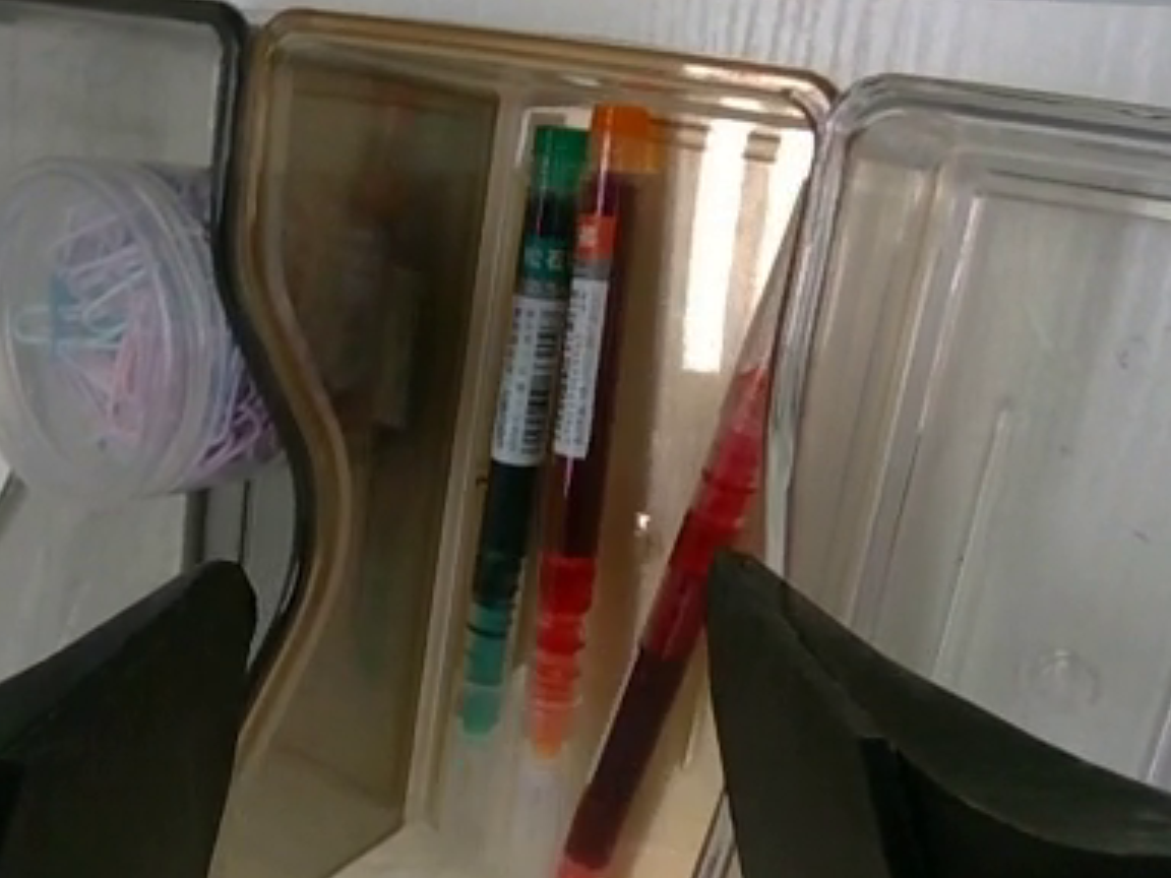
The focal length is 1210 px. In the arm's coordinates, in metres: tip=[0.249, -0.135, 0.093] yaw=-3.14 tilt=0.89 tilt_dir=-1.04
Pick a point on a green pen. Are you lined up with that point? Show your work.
Green pen: pixel (522, 419)
Going straight down, the gripper lands at: (688, 496)
Error right in the picture ≈ -0.028 m
Error up in the picture ≈ 0.012 m
Picture right, in the arm's axes = (cos(yaw), sin(yaw)) = (cos(-3.14), sin(-3.14)) = (-1.000, -0.002)
Picture up, in the arm's axes = (-sin(yaw), cos(yaw)) = (0.002, -1.000)
Move = error right * picture right + error up * picture up = -0.028 * (-1.000, -0.002) + 0.012 * (0.002, -1.000) = (0.028, -0.012) m
Goal = tip + move = (0.249, -0.135) + (0.028, -0.012) = (0.277, -0.147) m
Length of the move = sqrt(0.028^2 + (-0.012)^2) = 0.030 m
Lined up (within 0.02 m)? 0.030 >= 0.02, so no
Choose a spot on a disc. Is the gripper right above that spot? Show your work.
Disc: pixel (102, 324)
Going straight down, the gripper lands at: (688, 496)
Error right in the picture ≈ -0.086 m
Error up in the picture ≈ 0.029 m
Picture right, in the arm's axes = (cos(yaw), sin(yaw)) = (cos(-3.14), sin(-3.14)) = (-1.000, -0.002)
Picture up, in the arm's axes = (-sin(yaw), cos(yaw)) = (0.002, -1.000)
Move = error right * picture right + error up * picture up = -0.086 * (-1.000, -0.002) + 0.029 * (0.002, -1.000) = (0.086, -0.029) m
Goal = tip + move = (0.249, -0.135) + (0.086, -0.029) = (0.335, -0.164) m
Length of the move = sqrt(0.086^2 + (-0.029)^2) = 0.091 m
Lined up (within 0.02 m)? 0.091 >= 0.02, so no
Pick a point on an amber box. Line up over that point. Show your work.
Amber box: pixel (336, 297)
Going straight down, the gripper lands at: (688, 496)
Error right in the picture ≈ -0.049 m
Error up in the picture ≈ 0.033 m
Picture right, in the arm's axes = (cos(yaw), sin(yaw)) = (cos(-3.14), sin(-3.14)) = (-1.000, -0.002)
Picture up, in the arm's axes = (-sin(yaw), cos(yaw)) = (0.002, -1.000)
Move = error right * picture right + error up * picture up = -0.049 * (-1.000, -0.002) + 0.033 * (0.002, -1.000) = (0.049, -0.033) m
Goal = tip + move = (0.249, -0.135) + (0.049, -0.033) = (0.298, -0.168) m
Length of the move = sqrt(0.049^2 + (-0.033)^2) = 0.059 m
Lined up to begin with (within 0.02 m)? 0.059 >= 0.02, so no
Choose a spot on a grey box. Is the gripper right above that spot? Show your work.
Grey box: pixel (56, 83)
Going straight down, the gripper lands at: (688, 496)
Error right in the picture ≈ -0.104 m
Error up in the picture ≈ 0.071 m
Picture right, in the arm's axes = (cos(yaw), sin(yaw)) = (cos(-3.14), sin(-3.14)) = (-1.000, -0.002)
Picture up, in the arm's axes = (-sin(yaw), cos(yaw)) = (0.002, -1.000)
Move = error right * picture right + error up * picture up = -0.104 * (-1.000, -0.002) + 0.071 * (0.002, -1.000) = (0.104, -0.071) m
Goal = tip + move = (0.249, -0.135) + (0.104, -0.071) = (0.353, -0.206) m
Length of the move = sqrt(0.104^2 + (-0.071)^2) = 0.126 m
Lined up (within 0.02 m)? 0.126 >= 0.02, so no
